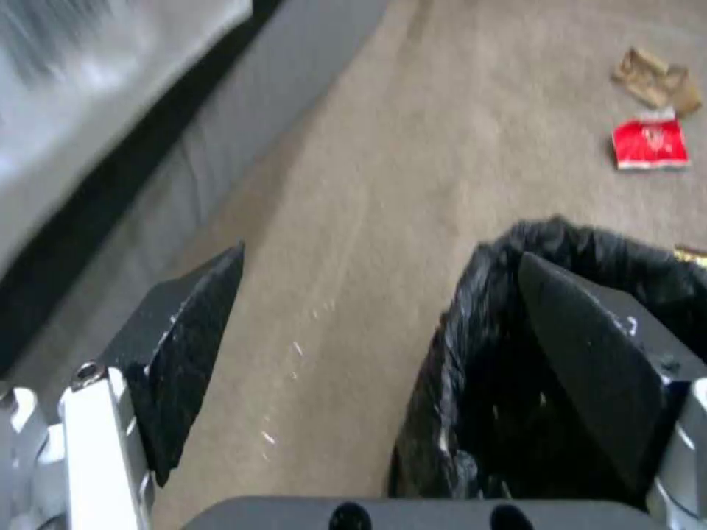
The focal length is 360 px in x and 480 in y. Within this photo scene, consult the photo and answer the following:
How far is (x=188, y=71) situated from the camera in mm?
428

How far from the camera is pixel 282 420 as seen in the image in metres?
0.45

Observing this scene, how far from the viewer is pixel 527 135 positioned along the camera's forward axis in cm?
77.0

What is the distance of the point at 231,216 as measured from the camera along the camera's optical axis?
0.59 meters

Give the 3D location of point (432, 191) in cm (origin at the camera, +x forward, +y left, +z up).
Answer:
(66.5, -14.5, 10.2)

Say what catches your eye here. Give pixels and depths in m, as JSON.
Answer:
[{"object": "red packet", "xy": [650, 142], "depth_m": 0.740}]

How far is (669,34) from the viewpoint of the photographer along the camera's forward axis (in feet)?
3.44

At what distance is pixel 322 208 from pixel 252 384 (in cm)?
25.6

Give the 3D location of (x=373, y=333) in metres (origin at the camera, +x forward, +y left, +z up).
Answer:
(0.516, -0.027, -0.075)

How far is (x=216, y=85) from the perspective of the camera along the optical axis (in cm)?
48.8

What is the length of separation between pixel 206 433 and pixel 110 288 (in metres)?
0.17

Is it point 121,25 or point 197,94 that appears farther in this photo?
point 197,94

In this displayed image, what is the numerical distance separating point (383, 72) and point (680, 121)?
0.71 meters

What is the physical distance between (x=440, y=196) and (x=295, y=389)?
0.37 metres

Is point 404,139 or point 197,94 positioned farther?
point 404,139

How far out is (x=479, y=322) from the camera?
0.24 meters

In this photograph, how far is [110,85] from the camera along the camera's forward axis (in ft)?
0.80

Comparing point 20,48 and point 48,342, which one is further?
point 48,342
